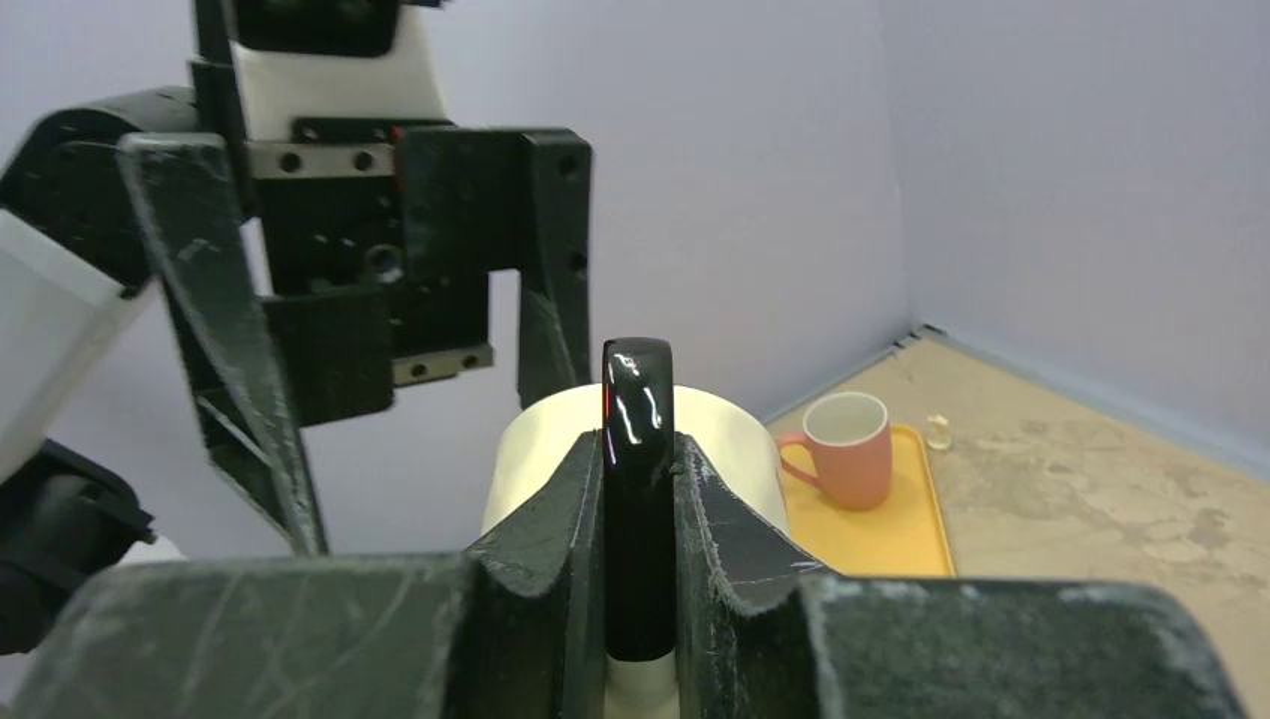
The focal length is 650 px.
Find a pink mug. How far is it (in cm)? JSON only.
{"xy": [861, 453], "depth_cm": 61.4}
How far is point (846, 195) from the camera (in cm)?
82.8
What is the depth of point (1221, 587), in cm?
50.3
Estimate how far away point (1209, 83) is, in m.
0.50
